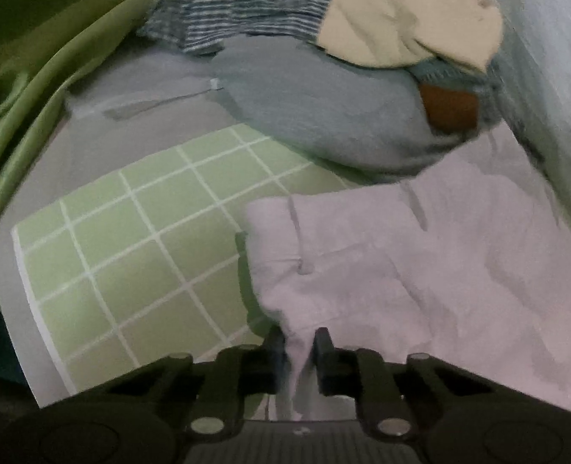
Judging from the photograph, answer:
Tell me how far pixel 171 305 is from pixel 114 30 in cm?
26.2

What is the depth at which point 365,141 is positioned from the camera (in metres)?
0.249

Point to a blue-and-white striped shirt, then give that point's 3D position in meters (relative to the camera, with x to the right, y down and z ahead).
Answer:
[242,6], at (-0.048, -0.236, 0.268)

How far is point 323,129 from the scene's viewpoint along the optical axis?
24.4 cm

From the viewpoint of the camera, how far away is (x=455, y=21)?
0.725ft

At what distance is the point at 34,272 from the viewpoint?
0.149m

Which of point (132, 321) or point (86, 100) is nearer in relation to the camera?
point (132, 321)

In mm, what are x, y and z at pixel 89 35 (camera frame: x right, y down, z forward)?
(-180, -180, 204)

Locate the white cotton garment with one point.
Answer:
(407,273)

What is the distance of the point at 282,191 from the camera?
0.740 ft

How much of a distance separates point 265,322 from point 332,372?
0.281 feet

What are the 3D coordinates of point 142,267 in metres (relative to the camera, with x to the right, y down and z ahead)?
(-0.084, 0.020, 0.171)

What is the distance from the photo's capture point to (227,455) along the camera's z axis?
0.048 meters

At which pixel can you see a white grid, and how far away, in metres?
(140, 273), 0.169 metres

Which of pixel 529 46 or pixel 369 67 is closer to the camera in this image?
pixel 369 67

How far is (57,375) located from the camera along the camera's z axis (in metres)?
0.125

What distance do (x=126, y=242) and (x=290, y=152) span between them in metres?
0.141

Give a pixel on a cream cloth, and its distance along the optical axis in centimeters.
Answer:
(407, 19), 23.1 centimeters

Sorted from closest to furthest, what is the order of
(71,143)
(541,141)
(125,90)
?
(71,143)
(125,90)
(541,141)

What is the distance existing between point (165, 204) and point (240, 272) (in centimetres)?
6.8

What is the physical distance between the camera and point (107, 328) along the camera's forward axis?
5.81 inches
